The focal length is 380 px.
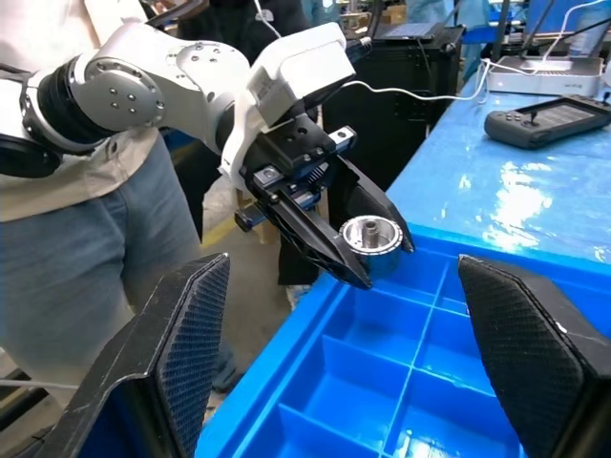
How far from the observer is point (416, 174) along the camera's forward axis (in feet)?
1.626

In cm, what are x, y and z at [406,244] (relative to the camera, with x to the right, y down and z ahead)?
(6.8, 0.7, 23.6)

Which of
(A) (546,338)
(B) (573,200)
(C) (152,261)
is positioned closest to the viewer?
(A) (546,338)

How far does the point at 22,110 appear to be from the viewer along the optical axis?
270 millimetres

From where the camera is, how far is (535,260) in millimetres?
238

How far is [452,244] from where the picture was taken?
0.831 ft

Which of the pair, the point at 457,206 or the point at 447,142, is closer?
the point at 457,206

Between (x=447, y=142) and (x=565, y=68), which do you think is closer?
(x=447, y=142)

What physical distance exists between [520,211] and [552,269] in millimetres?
191

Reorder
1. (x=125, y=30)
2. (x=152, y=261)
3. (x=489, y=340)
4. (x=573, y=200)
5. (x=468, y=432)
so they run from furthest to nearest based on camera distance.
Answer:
(x=152, y=261) > (x=573, y=200) > (x=125, y=30) > (x=468, y=432) > (x=489, y=340)

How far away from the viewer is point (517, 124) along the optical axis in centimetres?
55.3

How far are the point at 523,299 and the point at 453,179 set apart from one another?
17.11 inches

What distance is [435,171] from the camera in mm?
500

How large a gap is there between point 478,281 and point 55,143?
308mm

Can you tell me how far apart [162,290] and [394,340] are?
7.92 inches

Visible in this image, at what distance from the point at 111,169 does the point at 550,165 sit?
23.15 inches

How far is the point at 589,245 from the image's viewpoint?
345mm

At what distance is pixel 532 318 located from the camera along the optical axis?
0.236 ft

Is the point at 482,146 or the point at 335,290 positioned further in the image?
the point at 482,146

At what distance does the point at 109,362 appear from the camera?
63 millimetres

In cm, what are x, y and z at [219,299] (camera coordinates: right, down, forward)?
(-2.0, 1.7, 9.6)

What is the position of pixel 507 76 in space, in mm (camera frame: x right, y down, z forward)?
(450, -339, 795)

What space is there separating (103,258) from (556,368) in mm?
571
